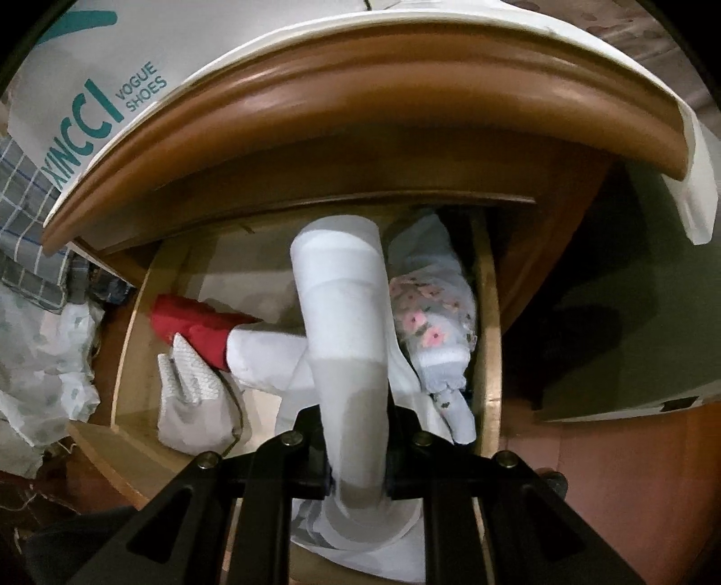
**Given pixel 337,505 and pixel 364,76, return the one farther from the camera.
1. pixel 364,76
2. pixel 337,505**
2

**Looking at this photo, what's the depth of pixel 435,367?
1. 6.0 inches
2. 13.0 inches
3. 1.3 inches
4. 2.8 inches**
1

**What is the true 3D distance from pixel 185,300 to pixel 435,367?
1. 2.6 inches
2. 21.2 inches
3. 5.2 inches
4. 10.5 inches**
4

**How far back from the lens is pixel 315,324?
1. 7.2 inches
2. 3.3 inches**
2

